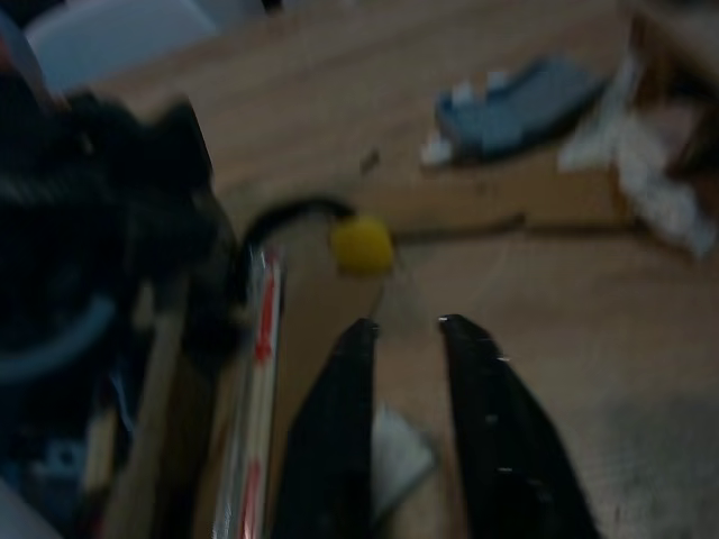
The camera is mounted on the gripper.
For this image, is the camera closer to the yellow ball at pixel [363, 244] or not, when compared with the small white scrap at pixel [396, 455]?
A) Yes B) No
B
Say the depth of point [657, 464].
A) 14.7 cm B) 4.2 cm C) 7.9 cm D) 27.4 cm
A
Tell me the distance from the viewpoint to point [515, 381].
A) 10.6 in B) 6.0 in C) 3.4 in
C
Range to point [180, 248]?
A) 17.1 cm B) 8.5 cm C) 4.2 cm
A
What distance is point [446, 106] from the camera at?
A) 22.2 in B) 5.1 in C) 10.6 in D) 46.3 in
C
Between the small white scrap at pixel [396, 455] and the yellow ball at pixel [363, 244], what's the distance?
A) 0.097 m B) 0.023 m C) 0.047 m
A
